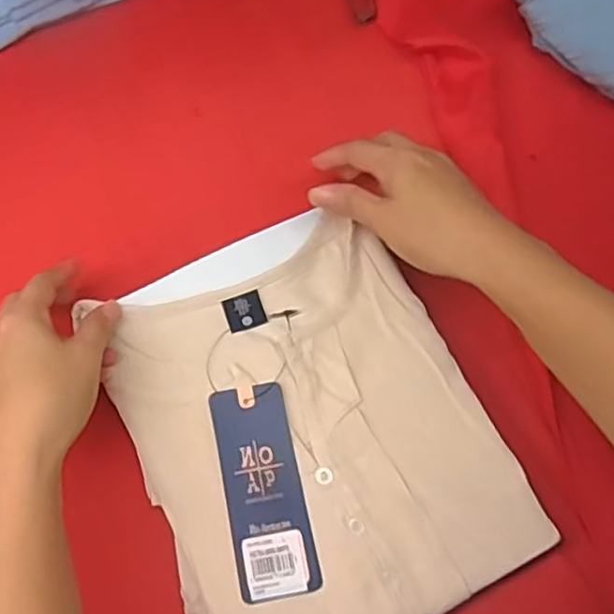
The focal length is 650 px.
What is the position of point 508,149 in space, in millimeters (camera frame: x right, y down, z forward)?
(145, -116, 488)

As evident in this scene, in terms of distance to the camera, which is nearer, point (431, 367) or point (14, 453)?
point (14, 453)

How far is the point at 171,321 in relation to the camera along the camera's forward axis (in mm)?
417

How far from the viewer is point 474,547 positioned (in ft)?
1.312

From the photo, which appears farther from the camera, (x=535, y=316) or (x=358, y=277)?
(x=358, y=277)

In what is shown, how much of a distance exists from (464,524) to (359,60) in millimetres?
351

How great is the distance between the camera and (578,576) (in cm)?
42.9

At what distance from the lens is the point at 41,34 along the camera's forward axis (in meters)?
0.507

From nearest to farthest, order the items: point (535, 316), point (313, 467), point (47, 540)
point (47, 540), point (535, 316), point (313, 467)

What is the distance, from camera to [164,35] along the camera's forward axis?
52.9cm

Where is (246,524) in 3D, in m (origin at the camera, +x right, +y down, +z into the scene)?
(-0.037, 0.126, 0.384)

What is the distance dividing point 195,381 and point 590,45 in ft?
1.248

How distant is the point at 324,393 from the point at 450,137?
0.735 ft

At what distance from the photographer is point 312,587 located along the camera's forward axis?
1.246ft

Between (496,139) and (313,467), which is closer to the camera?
(313,467)

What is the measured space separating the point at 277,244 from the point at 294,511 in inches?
6.66

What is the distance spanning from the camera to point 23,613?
0.922 ft

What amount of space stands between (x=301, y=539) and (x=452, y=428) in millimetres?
114

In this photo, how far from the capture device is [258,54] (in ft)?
1.751

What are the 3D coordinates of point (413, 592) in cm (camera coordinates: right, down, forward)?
(5.9, 16.2, 38.6)

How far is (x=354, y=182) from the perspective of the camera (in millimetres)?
405

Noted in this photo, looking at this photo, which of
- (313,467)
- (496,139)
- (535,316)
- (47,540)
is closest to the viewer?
(47,540)

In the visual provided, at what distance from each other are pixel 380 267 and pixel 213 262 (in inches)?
4.37
